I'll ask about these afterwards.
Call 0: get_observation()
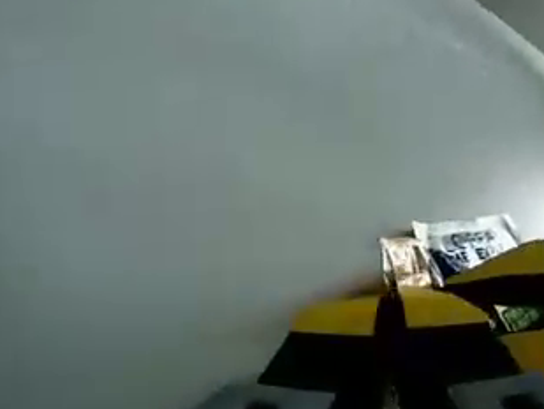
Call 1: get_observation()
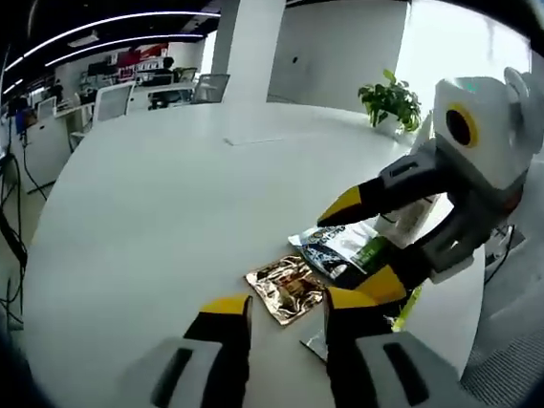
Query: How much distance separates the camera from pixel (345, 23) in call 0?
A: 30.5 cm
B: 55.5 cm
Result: A: 30.5 cm
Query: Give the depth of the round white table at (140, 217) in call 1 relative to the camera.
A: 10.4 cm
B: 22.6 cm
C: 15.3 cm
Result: B: 22.6 cm
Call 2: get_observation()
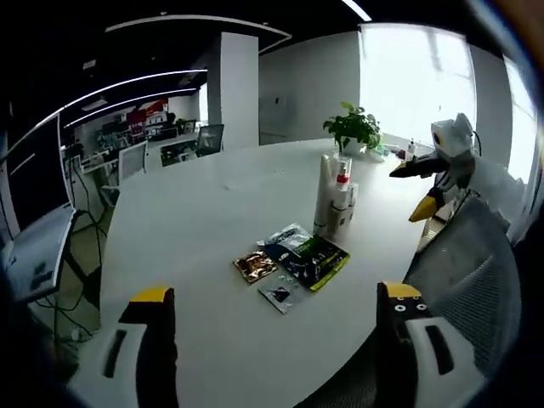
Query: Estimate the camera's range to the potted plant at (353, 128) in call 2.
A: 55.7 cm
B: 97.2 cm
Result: B: 97.2 cm
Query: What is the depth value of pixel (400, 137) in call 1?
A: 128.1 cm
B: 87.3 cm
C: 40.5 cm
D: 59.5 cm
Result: B: 87.3 cm
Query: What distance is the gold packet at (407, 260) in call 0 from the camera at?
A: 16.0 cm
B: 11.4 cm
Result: A: 16.0 cm
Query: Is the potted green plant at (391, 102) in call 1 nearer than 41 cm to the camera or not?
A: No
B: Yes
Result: A: No
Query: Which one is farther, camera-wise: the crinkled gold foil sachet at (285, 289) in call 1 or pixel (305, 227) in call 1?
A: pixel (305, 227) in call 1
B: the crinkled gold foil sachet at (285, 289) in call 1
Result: A: pixel (305, 227) in call 1
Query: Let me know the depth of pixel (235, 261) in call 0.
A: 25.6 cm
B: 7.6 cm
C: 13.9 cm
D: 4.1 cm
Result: C: 13.9 cm
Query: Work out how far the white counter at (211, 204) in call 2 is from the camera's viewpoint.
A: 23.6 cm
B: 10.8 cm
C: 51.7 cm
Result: C: 51.7 cm
